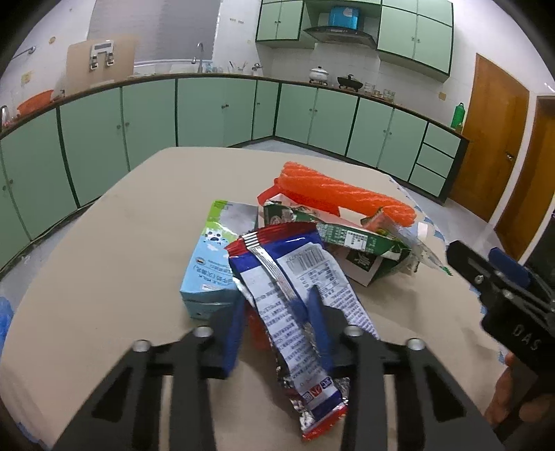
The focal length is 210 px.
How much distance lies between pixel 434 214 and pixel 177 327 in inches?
79.95

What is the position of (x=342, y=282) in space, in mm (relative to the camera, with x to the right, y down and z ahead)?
(38, 27, 121)

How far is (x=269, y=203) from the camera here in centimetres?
19.8

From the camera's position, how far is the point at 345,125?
6.290 ft

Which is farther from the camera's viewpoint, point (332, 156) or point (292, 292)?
point (332, 156)

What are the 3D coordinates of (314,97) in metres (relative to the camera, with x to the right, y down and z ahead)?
(0.396, -1.496, 1.916)

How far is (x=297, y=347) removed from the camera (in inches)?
3.83

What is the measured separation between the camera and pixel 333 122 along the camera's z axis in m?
1.968

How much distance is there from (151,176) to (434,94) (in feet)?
9.153

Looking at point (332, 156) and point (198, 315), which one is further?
point (332, 156)

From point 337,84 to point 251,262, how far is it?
2860mm

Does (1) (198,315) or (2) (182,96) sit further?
(2) (182,96)

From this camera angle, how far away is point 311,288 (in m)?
0.111

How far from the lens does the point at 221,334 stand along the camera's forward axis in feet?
0.251

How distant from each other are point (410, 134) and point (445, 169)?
1.635 ft

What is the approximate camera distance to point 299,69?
87.01 inches

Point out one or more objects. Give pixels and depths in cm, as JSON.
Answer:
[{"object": "light-blue milk carton", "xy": [211, 263], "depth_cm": 16.5}, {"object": "green torn box", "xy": [360, 246], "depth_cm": 17.1}, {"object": "beige table", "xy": [103, 263], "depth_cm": 16.5}]

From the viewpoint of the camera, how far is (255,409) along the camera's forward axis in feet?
0.329
